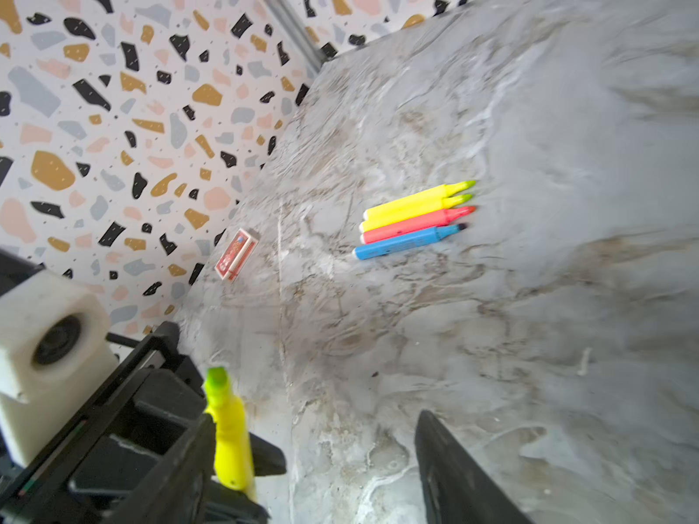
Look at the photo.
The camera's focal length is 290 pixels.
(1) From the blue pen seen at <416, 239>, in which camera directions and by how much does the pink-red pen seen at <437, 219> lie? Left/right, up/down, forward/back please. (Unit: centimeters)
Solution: right: 1.8cm, up: 1.8cm and back: 0.7cm
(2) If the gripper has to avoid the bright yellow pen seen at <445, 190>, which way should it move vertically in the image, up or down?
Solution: down
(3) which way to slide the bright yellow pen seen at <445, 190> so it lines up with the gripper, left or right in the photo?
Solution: left
